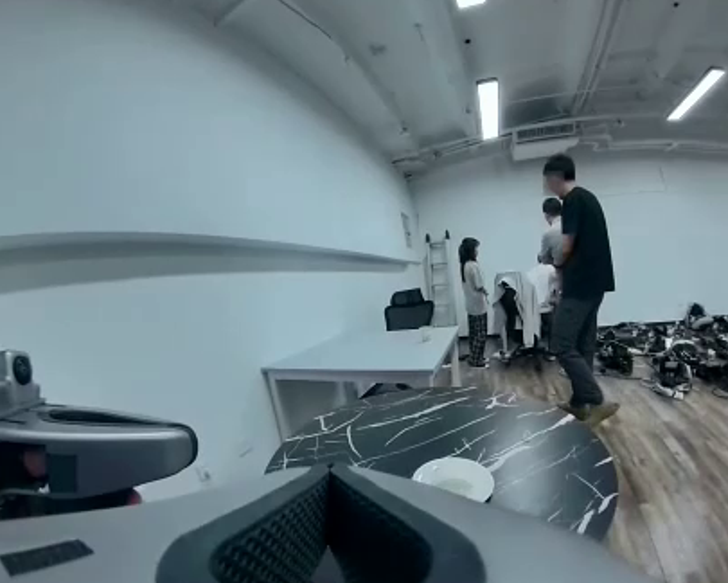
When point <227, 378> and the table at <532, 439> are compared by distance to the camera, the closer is the table at <532, 439>.
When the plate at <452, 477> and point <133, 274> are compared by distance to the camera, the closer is the plate at <452, 477>.
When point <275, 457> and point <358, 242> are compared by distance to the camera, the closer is point <275, 457>.
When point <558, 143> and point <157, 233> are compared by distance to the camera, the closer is point <157, 233>.
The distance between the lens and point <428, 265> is 4.665 metres.
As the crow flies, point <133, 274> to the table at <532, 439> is 1.455 metres.
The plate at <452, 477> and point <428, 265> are 4.392 metres apart.
